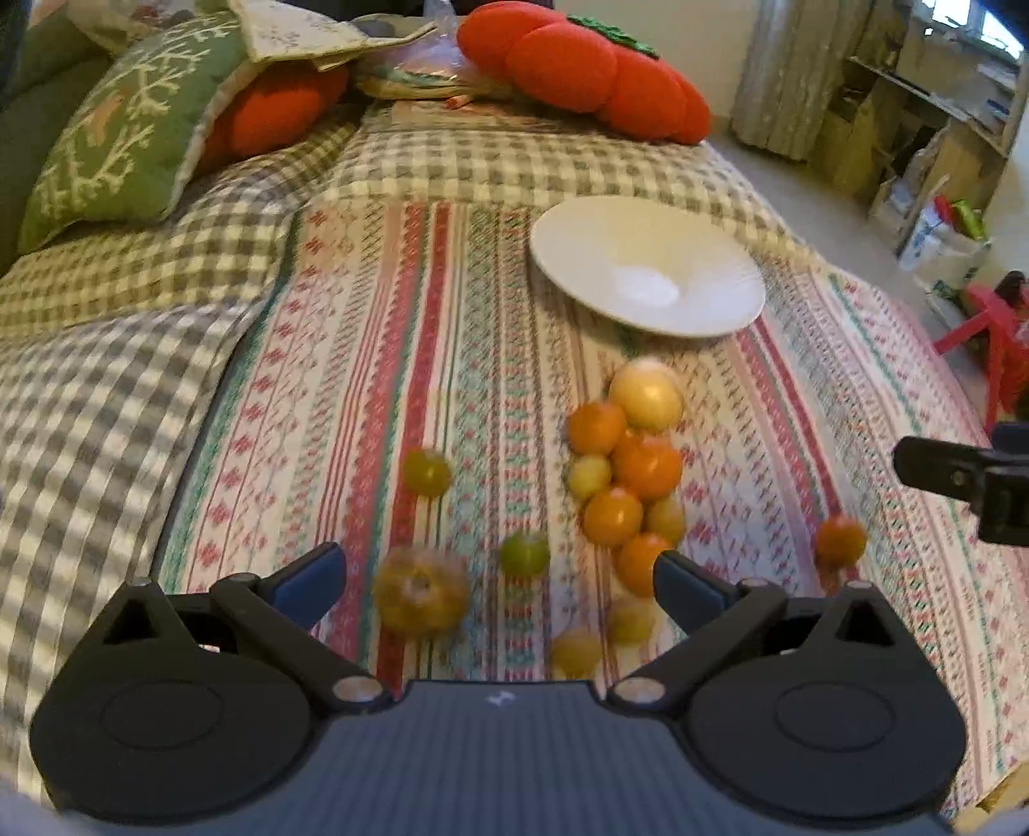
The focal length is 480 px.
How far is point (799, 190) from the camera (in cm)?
142.2
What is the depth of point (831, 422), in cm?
31.8
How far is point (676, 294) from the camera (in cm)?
37.4
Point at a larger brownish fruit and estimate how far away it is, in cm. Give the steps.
Pixel: (422, 590)
Endpoints: (373, 594), (469, 594)
Size in pixels = 469 - 373 = 96 px
Real size ≈ 4.5 cm
Distance = focal length × real size / size in pixels = 480 × 4.5 / 96 = 22.5 cm
